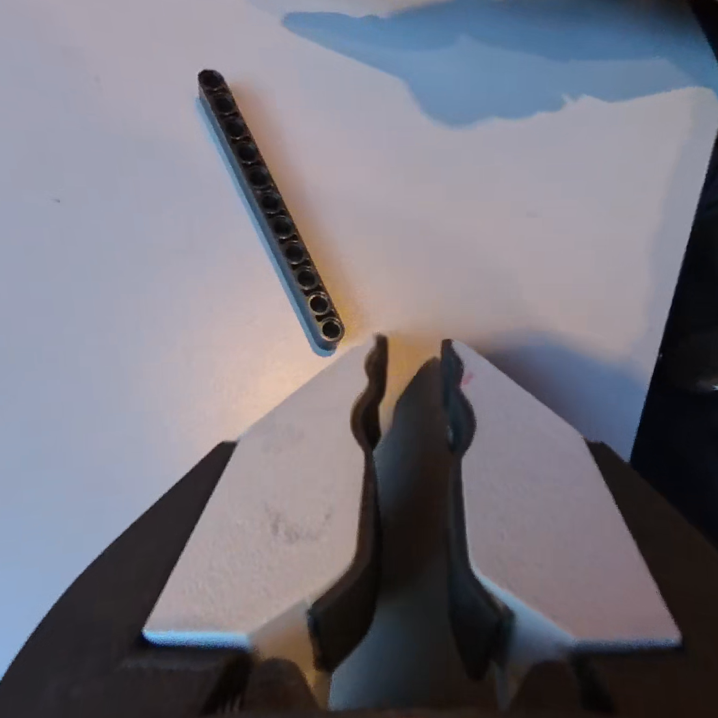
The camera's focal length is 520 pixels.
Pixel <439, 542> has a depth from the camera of 14.2 cm.
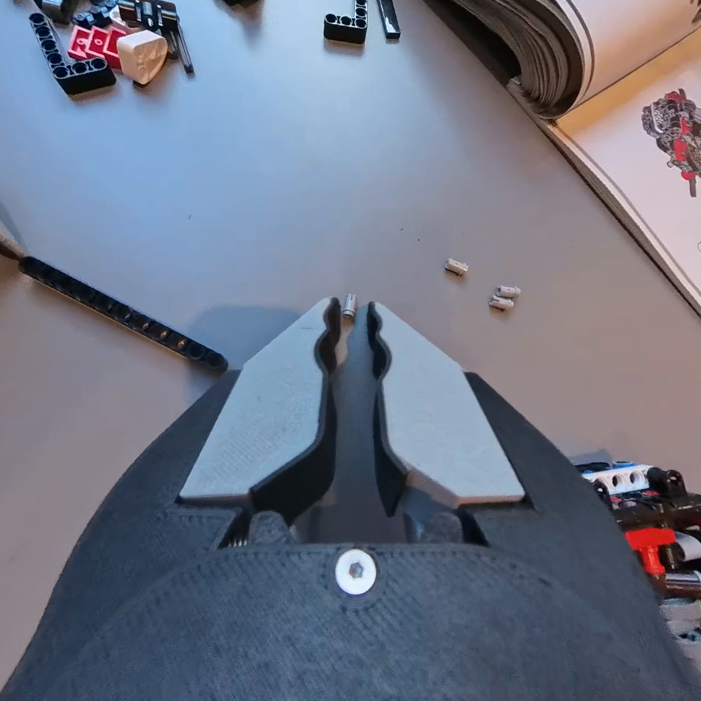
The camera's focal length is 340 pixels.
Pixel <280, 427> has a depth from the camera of 7.9 cm.
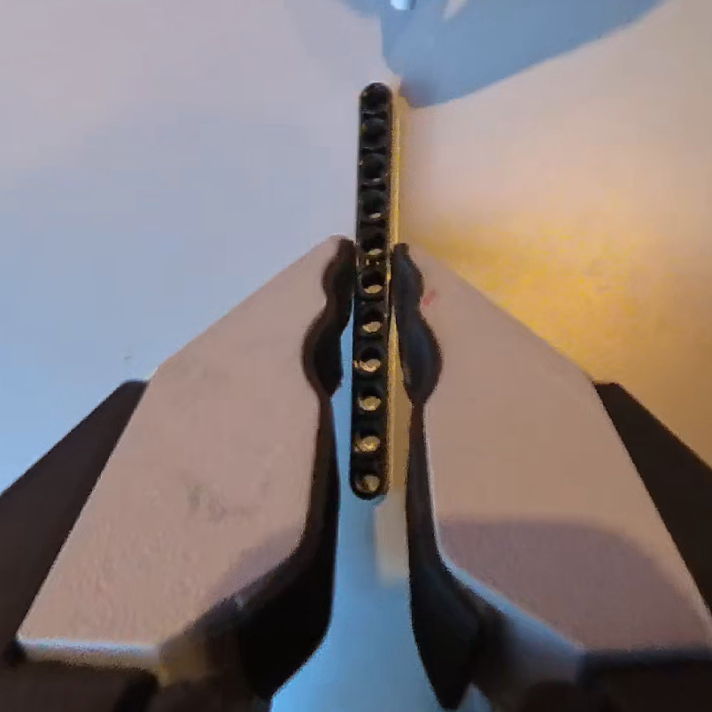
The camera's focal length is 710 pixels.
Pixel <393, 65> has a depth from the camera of 15.9 cm.
